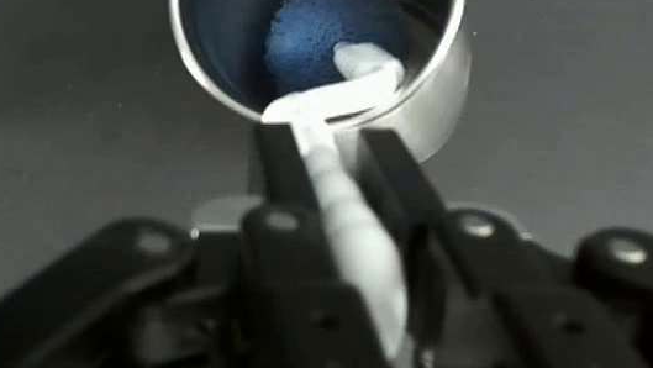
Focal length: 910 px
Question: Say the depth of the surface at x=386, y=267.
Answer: 138 millimetres

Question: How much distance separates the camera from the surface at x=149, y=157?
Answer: 515 millimetres

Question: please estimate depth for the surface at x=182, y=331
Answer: 121 millimetres

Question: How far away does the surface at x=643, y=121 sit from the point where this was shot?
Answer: 543 millimetres

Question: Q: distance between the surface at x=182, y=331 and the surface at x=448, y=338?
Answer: 36 millimetres

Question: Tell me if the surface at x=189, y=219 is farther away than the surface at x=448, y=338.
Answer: yes

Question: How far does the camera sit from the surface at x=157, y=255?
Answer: 117 millimetres

